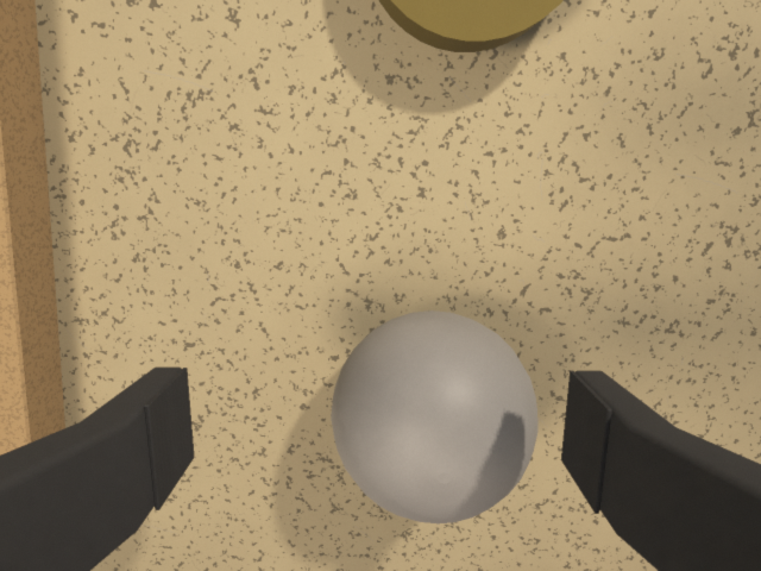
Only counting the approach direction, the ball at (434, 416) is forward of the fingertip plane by 0.012 m.
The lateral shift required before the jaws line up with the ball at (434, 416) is 0.015 m to the right.
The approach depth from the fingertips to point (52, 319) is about 0.072 m.
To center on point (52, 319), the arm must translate left.
